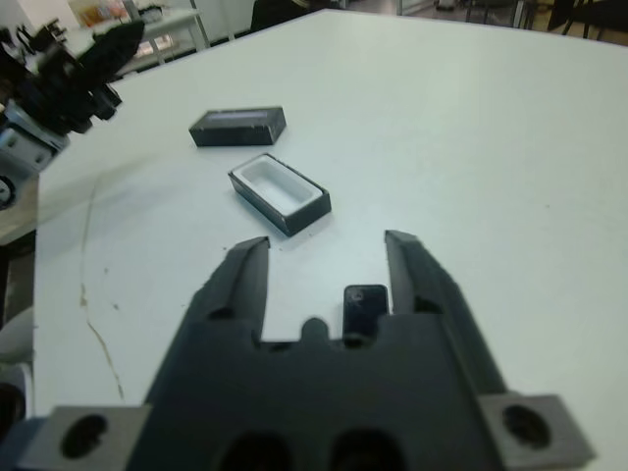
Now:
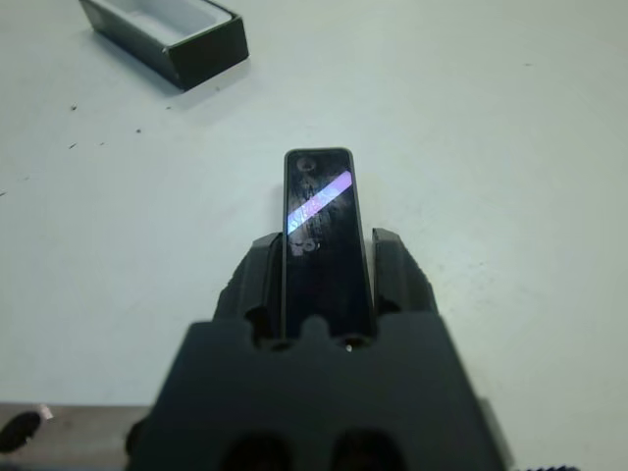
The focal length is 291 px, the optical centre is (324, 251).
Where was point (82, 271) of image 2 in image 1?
hidden
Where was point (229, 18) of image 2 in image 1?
[320, 193]
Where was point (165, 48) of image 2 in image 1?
[282, 217]
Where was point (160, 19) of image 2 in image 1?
[276, 184]
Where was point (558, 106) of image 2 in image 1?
[572, 244]
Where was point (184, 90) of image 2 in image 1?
[290, 237]
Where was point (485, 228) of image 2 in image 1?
[499, 349]
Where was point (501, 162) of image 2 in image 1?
[516, 295]
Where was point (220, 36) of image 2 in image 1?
[315, 205]
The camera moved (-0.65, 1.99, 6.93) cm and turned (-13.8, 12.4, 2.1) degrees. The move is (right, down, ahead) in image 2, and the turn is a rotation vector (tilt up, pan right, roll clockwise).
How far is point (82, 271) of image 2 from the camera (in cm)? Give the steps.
Match in image 1: hidden, so can't triangulate
Depth ≈ 10.9 cm
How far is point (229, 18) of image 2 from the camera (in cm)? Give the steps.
Match in image 1: (320, 193)
Lens distortion: small
With the camera's turn undone = (320, 193) rotated by (13.8, -12.4, -2.1) degrees = (249, 113)
Shift in y = 113 − 18 = 95 px
Pixels from centre = 113 − 251 = -138 px
Depth = (focal length × move down − pixels from centre × move ahead) / shift = (291 × 1.99 − (-138) × 6.93) / 95 = (579.09 − (-956.34)) / 95 = 1535.43 / 95 = 16.2 cm
